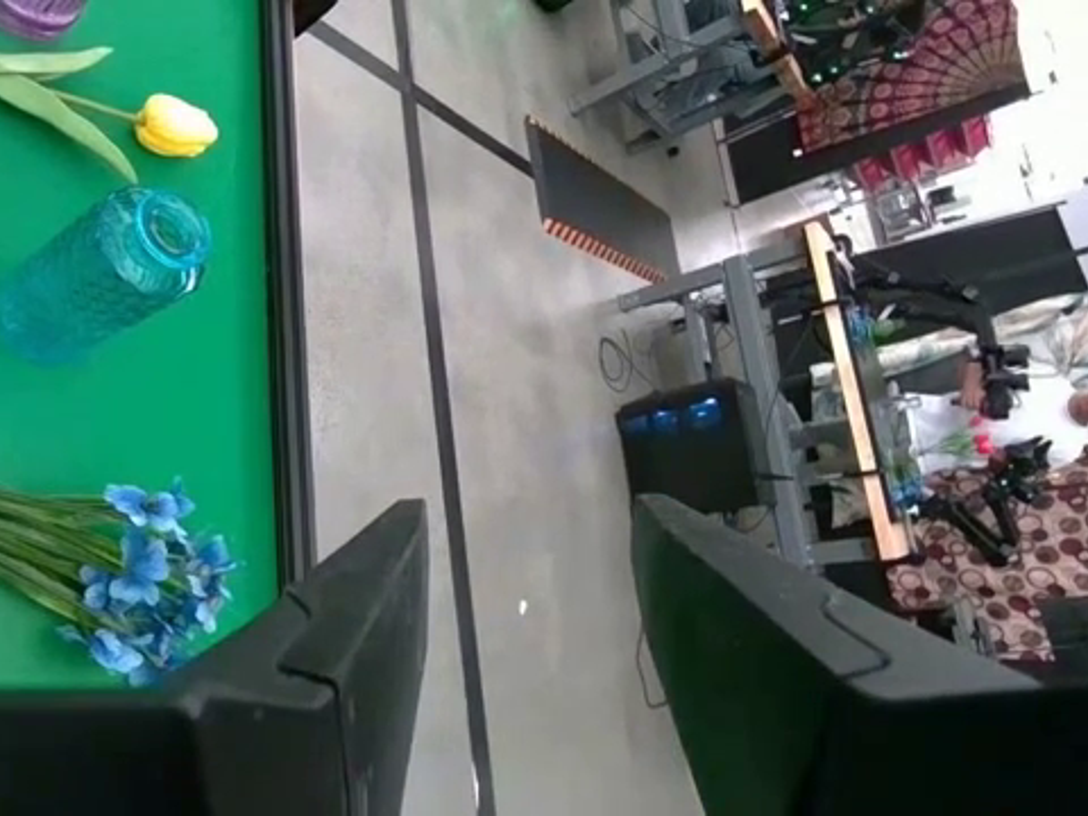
is the blue vase over 10 centimetres wide
(yes/no)
No.
What's the camera's distance to the blue flower at (143, 551), in cm? Leave out the unit.
37.1
Estimate how far from the lens the blue vase is. [cm] Leave out the unit.
31.6
